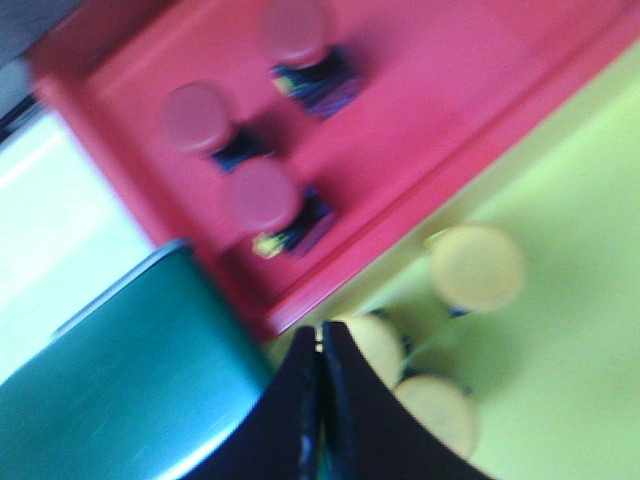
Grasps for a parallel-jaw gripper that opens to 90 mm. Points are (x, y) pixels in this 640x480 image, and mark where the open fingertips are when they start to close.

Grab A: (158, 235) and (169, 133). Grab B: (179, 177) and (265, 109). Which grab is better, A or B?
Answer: B

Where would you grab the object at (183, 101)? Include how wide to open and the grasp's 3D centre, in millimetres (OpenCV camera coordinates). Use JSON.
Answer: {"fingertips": [[183, 179], [254, 96]], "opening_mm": 59, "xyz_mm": [-54, -49, 269]}

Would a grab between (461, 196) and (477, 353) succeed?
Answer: Yes

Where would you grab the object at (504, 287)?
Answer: [[426, 222], [512, 325]]

